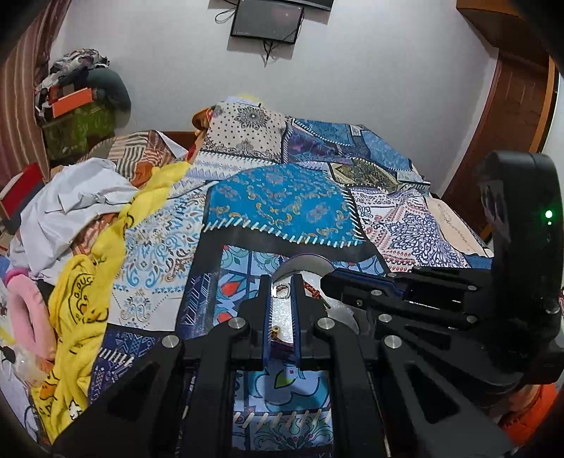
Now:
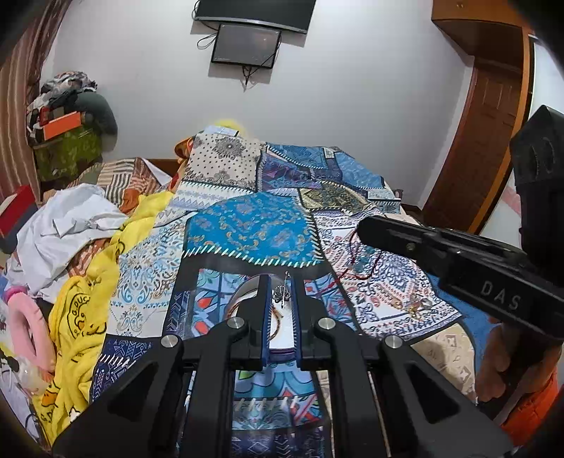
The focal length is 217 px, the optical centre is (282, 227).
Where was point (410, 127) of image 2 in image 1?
[433, 113]
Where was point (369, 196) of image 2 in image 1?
[399, 177]
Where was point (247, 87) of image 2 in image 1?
[268, 62]
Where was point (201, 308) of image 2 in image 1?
[226, 295]
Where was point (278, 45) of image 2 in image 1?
[300, 21]
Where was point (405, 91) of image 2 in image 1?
[430, 76]
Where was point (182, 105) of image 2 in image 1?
[200, 79]
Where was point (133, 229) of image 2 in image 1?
[144, 200]
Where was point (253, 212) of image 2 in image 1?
[285, 183]
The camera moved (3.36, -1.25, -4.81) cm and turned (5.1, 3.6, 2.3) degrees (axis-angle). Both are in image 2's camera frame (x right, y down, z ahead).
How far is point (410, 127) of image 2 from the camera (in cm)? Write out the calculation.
In image 1: (433, 113)
Lens distortion: too large to triangulate
Estimated depth: about 155.9 cm
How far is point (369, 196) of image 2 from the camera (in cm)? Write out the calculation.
In image 1: (399, 177)
Lens distortion: too large to triangulate
Estimated depth: about 72.1 cm
